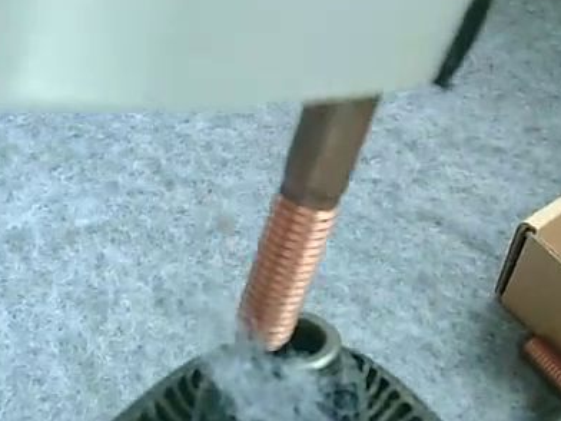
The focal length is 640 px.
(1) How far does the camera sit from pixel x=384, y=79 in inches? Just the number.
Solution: 2.8
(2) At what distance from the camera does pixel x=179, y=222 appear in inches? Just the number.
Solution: 10.2
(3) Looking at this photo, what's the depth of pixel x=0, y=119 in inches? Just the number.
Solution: 12.1
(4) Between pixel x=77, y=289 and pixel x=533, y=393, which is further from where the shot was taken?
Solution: pixel x=77, y=289
